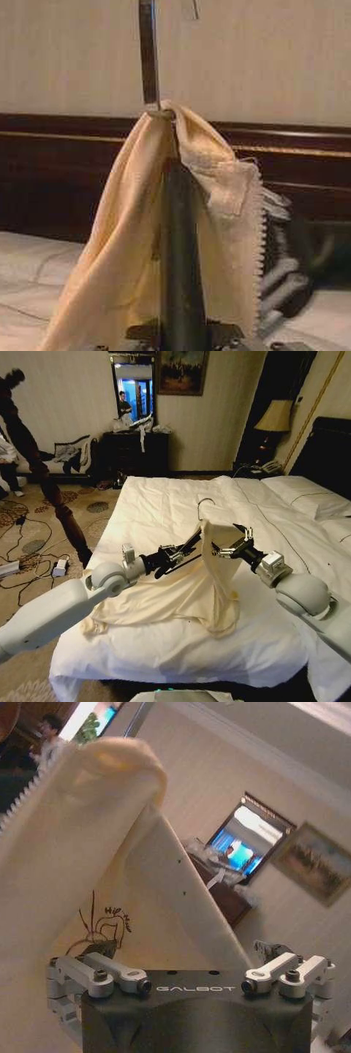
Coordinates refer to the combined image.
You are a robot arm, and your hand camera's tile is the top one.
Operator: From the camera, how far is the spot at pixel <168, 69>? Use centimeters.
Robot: Estimated at 203.8 cm.
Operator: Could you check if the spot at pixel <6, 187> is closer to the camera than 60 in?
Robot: no
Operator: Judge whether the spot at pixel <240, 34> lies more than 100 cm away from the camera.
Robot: yes
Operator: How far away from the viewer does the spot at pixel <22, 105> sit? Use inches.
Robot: Close to 90.0 in.
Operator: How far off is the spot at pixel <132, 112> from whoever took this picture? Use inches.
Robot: 82.2 in, roughly.
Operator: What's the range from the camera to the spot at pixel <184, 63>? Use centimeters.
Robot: Somewhere near 200.5 cm.
